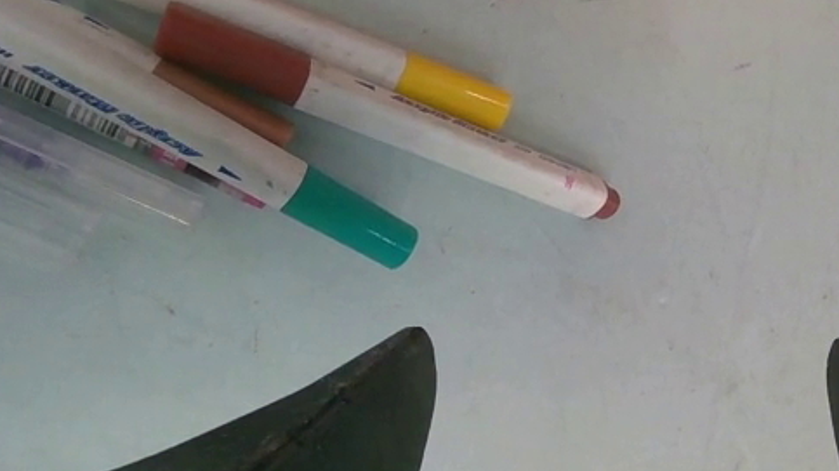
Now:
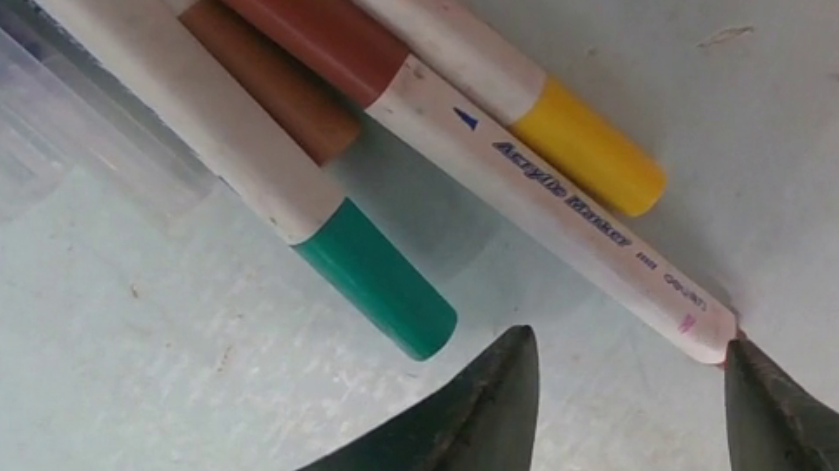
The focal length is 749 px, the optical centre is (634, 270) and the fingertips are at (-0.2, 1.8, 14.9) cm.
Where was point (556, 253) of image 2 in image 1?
[458, 168]
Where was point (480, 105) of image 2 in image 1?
[369, 79]
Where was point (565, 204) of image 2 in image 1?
[453, 123]
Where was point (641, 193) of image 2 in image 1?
[499, 102]
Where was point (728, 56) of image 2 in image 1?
[512, 6]
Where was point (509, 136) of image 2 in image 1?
[398, 94]
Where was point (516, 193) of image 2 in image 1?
[419, 123]
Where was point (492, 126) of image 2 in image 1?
[384, 89]
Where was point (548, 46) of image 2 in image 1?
[396, 34]
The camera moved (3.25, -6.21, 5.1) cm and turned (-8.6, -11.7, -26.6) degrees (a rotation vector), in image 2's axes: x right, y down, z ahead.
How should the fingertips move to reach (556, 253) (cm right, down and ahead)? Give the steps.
Same point in image 1: (458, 168)
Lens distortion: small
Corrected for the turn = (458, 168) rotated by (8.6, 11.7, 26.6) degrees = (696, 22)
Parallax in y = 22 - 253 = -231 px
Pixels from centre = 22 - 270 = -248 px
Depth = (focal length * move down - pixels from centre * move ahead) / parallax = (749 * (-6.21) - (-248) * 5.1) / (-231) = (-4651.29 - (-1264.8)) / (-231) = -3386.49 / (-231) = 14.7 cm
Right of the camera = (x - centre x) * depth / focal length = (556 - 634) * 14.7 / 749 = -1.5 cm
Down from the camera = (y - centre y) * depth / focal length = (253 - 270) * 14.7 / 749 = -0.3 cm
From the fingertips = (right, down, depth) - fingertips = (-1.5, -0.3, 14.7) - (-0.2, 1.8, 14.9) = (-1.3, -2.1, -0.2) cm
Would the fingertips close on that exact spot? maybe
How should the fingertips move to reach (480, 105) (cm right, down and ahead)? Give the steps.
Same point in image 1: (369, 79)
Lens distortion: small
Corrected for the turn = (369, 79) rotated by (8.6, 11.7, 26.6) degrees = (656, -101)
Parallax in y = -101 - 105 = -206 px
Pixels from centre = -101 - 270 = -371 px
Depth = (focal length * move down - pixels from centre * move ahead) / parallax = (749 * (-6.21) - (-371) * 5.1) / (-206) = (-4651.29 - (-1892.1)) / (-206) = -2759.19 / (-206) = 13.4 cm
Right of the camera = (x - centre x) * depth / focal length = (480 - 634) * 13.4 / 749 = -2.8 cm
Down from the camera = (y - centre y) * depth / focal length = (105 - 270) * 13.4 / 749 = -3.0 cm
From the fingertips = (right, down, depth) - fingertips = (-2.8, -3.0, 13.4) - (-0.2, 1.8, 14.9) = (-2.6, -4.8, -1.5) cm
Would the fingertips close on that exact spot? no
